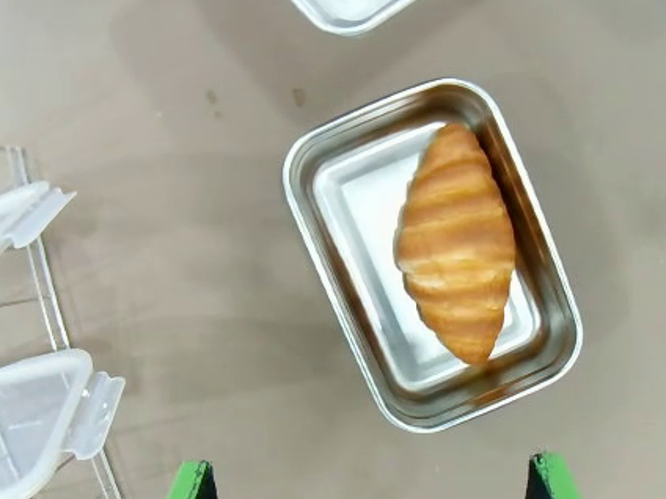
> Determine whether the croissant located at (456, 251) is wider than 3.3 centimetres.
yes
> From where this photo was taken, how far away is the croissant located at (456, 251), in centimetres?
about 31.8 centimetres
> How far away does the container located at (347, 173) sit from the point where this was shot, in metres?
about 0.355 metres
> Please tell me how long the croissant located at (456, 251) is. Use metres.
about 0.141 metres
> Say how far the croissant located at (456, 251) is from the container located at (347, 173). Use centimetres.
about 9.0 centimetres
